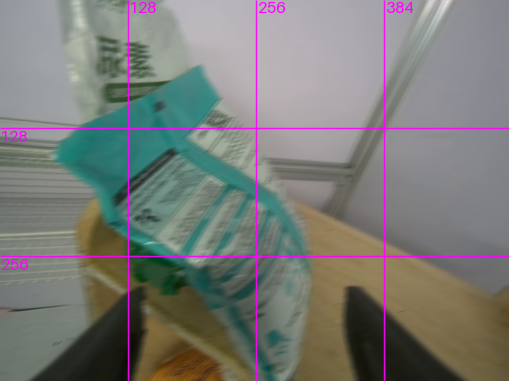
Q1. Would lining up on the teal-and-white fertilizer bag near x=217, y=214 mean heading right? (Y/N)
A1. N

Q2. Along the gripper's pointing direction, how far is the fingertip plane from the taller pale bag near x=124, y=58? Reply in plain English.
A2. Projected onto the approach axis, the distance from the fingertips to the taller pale bag near x=124, y=58 comes to 11 cm.

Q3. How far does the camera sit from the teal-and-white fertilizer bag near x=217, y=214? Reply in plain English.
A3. Measured from the camera, the teal-and-white fertilizer bag near x=217, y=214 is 14 cm away.

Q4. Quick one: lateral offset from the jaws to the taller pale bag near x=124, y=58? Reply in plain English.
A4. Taken left-right from the claw, the taller pale bag near x=124, y=58 is located 8 cm left.

